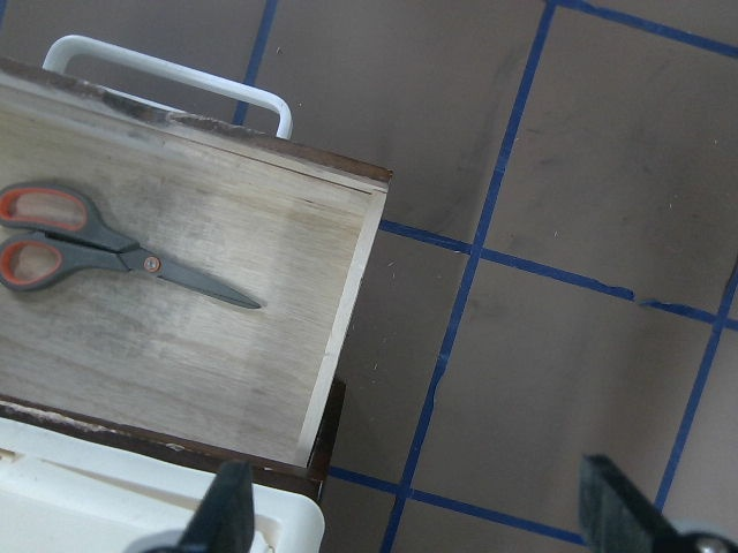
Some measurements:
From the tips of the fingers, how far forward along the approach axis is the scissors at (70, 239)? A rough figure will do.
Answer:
22 cm.
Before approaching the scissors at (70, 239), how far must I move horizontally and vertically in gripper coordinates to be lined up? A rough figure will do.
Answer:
Left 22 cm / up 6 cm.
